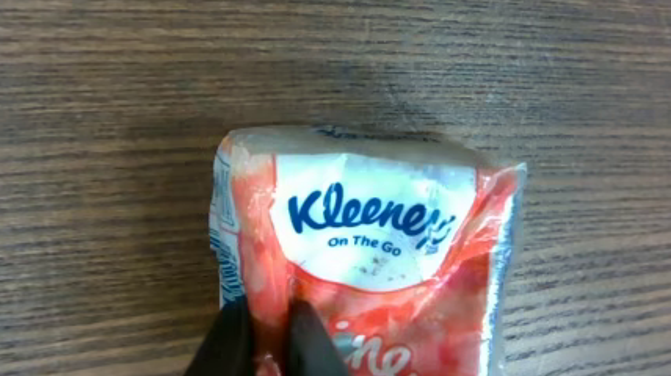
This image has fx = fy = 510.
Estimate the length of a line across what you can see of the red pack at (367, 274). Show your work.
Physical size: about 5.4 cm
Edges: (219, 273), (503, 276)
Size in pixels = sqrt((503 - 219)^2 + (276 - 273)^2) = 284 px
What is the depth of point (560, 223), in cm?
12.7
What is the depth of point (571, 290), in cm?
13.2
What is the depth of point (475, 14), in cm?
11.0
